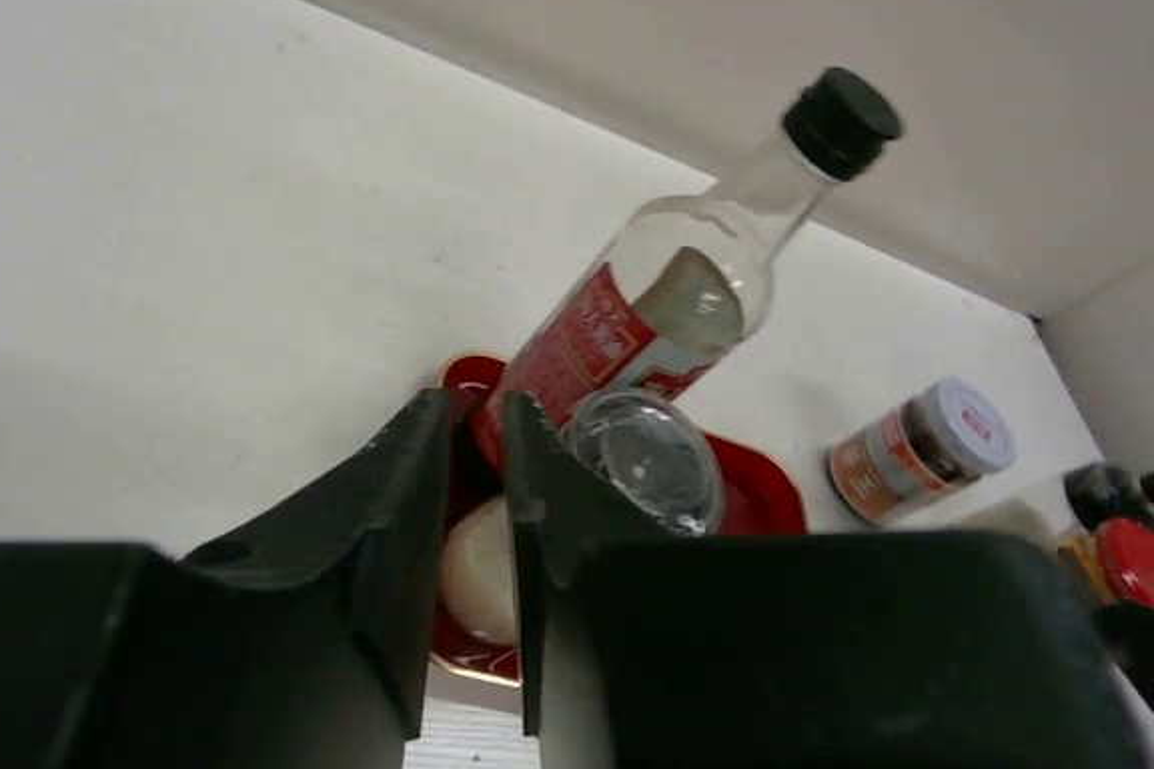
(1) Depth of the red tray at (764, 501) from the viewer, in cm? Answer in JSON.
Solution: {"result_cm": 47.6}
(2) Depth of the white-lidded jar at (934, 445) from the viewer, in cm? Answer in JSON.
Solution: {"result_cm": 46.1}
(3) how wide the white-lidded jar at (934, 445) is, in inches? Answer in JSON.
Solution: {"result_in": 2.3}
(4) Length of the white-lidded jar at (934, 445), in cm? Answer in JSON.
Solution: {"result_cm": 10.7}
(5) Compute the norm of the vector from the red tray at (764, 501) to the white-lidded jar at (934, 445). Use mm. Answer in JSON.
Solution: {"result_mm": 105}
